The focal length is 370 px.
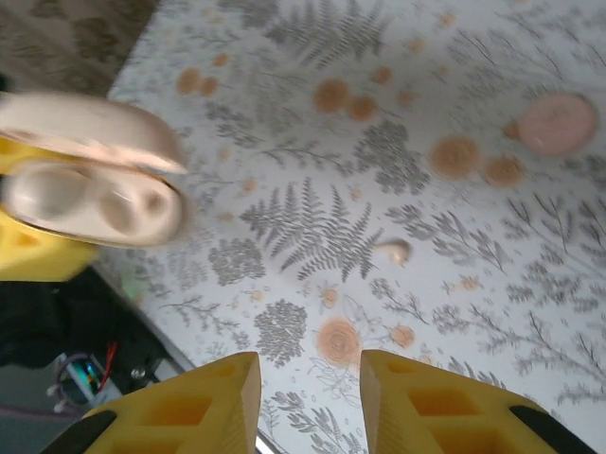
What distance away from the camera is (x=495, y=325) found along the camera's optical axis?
0.286 m

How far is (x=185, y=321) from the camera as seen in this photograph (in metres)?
0.410

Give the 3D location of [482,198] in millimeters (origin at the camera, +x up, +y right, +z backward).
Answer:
(24, 149, -310)

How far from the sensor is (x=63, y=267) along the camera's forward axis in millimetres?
127

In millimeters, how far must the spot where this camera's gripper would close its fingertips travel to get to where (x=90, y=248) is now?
85

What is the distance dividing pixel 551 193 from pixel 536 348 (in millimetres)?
121

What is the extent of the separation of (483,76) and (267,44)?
0.253m

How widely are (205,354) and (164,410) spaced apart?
34.4 cm

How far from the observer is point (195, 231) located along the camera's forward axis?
1.414 feet

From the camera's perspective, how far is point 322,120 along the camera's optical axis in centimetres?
39.3

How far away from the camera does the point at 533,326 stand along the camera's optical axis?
0.275m

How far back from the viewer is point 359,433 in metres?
0.309

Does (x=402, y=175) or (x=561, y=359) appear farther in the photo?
(x=402, y=175)

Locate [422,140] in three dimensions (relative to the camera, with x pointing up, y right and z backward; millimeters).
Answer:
(80, 109, -342)

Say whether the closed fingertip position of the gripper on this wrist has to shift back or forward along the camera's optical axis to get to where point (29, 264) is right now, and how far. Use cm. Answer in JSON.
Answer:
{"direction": "forward", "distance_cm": 2.5}

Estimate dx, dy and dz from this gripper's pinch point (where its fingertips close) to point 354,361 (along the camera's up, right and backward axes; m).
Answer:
(-0.083, 0.042, -0.231)

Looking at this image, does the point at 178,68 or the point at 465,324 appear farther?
the point at 178,68

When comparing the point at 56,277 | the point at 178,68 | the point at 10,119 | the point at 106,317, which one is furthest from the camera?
the point at 178,68

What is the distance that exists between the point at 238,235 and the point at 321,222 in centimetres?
9.8

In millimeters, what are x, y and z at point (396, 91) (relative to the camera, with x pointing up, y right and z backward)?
(134, 90, -365)

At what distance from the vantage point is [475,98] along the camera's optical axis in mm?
330

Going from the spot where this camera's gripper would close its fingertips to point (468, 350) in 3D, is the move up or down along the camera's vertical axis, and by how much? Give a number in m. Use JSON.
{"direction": "down", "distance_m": 0.062}

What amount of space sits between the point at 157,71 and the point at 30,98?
1.617 ft

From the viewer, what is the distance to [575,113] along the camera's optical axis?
295 mm

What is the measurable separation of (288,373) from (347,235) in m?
0.141

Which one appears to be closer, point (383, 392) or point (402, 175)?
point (383, 392)

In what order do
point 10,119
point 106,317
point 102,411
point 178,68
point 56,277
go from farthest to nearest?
point 178,68, point 106,317, point 56,277, point 10,119, point 102,411
